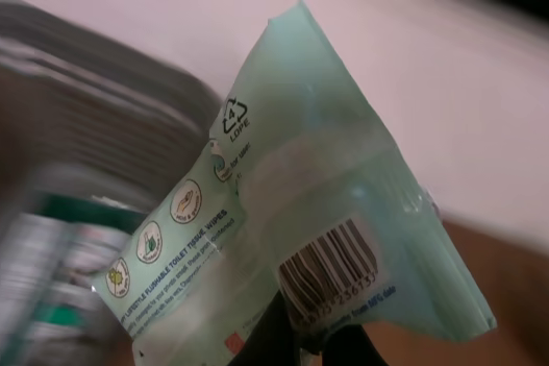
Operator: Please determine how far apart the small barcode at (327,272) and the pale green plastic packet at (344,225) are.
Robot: 0.5 in.
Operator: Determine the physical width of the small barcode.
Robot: 0.6 in.
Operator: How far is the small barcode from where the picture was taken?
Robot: 3.1 in.
